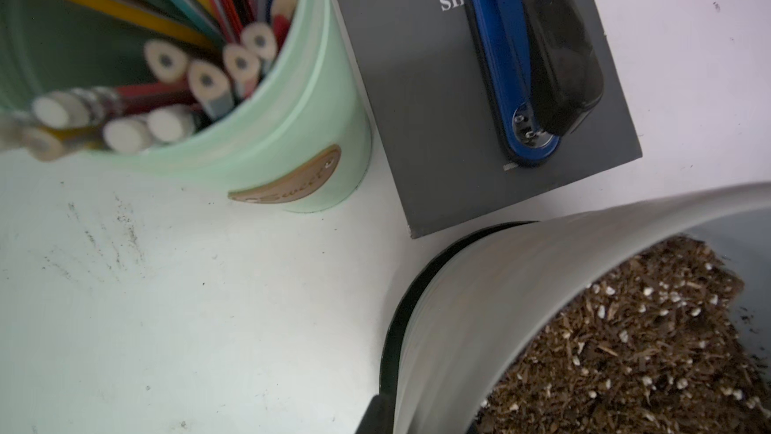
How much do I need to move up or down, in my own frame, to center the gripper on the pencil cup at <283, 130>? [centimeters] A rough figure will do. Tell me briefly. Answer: Just 7 centimetres up.
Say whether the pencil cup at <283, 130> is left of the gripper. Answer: yes
